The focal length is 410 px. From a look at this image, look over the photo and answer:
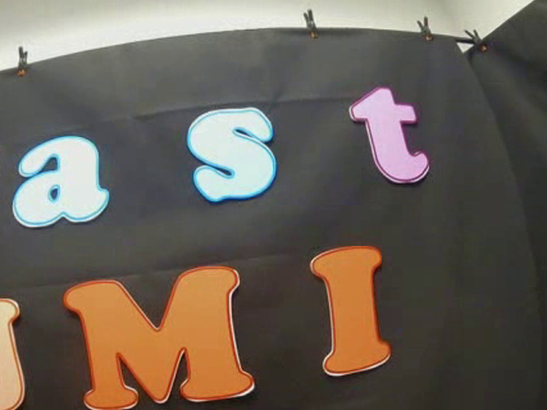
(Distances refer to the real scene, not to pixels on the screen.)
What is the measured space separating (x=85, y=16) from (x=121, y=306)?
1.047 m

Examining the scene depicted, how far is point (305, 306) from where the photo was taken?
0.835 m

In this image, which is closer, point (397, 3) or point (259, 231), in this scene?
point (259, 231)

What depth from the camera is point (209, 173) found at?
0.886 m

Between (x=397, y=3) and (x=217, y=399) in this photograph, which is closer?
(x=217, y=399)

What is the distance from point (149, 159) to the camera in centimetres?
87.8

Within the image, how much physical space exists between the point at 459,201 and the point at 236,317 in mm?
648

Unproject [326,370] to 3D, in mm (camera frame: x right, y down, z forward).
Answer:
(119, 398, 805)

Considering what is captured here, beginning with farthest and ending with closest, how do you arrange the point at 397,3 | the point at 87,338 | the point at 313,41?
1. the point at 397,3
2. the point at 313,41
3. the point at 87,338

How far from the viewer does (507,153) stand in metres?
1.089

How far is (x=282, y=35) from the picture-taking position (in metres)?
1.059

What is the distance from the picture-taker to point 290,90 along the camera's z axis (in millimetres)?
999

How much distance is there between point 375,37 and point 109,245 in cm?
99.3

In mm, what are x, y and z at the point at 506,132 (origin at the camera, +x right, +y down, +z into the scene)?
(710, -277, 1093)

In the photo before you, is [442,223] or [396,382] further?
[442,223]

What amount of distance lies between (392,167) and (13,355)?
1.005 meters

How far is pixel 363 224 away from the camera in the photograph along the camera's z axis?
915 millimetres

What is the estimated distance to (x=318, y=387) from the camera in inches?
31.24

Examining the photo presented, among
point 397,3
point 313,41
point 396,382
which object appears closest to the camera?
point 396,382

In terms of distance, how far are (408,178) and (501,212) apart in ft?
1.007

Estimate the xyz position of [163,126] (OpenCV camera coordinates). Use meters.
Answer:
(-0.246, -0.213, 0.909)

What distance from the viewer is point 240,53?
1.012 metres

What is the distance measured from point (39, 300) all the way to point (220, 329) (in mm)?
395
